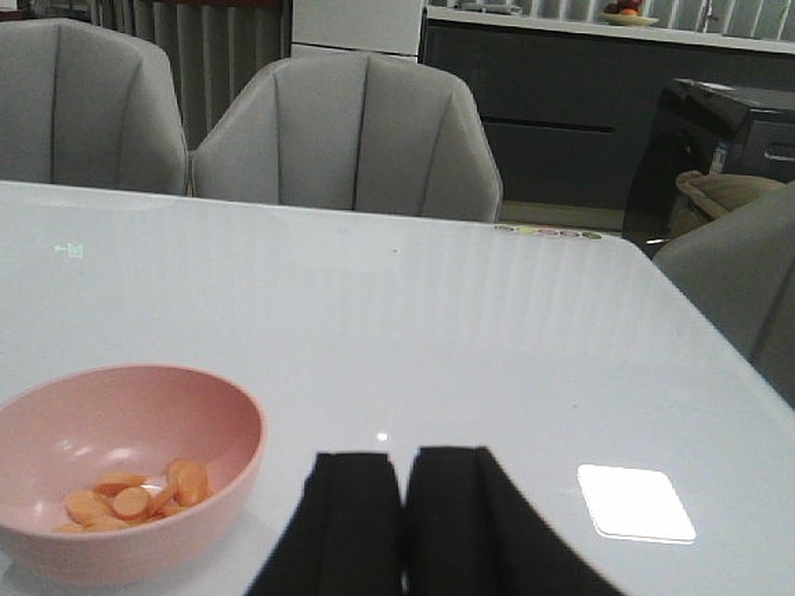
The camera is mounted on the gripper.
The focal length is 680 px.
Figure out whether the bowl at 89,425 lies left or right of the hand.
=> left
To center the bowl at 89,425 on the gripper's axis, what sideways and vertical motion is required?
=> 0.162 m left; 0.110 m down
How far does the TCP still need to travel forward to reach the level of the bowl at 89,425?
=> approximately 0.219 m
